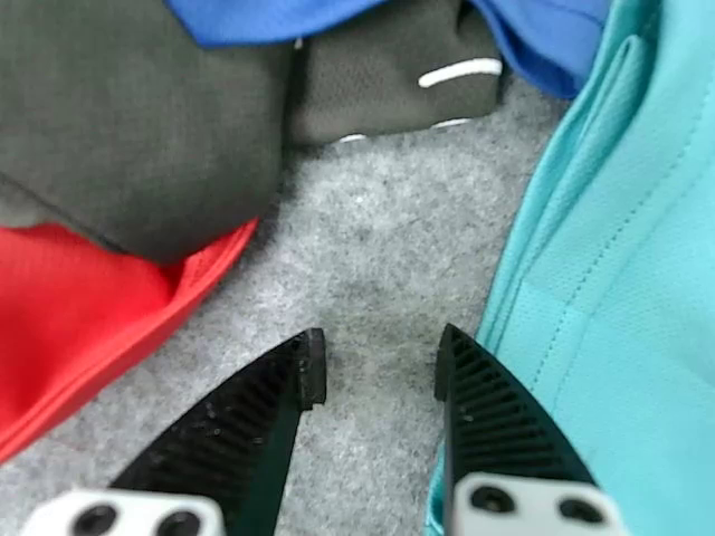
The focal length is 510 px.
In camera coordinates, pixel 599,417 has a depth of 131mm.
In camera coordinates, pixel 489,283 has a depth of 128mm.
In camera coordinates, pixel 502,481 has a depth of 75mm.
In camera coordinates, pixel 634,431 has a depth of 132mm.
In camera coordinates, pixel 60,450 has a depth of 135mm.
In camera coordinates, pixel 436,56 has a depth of 100mm.
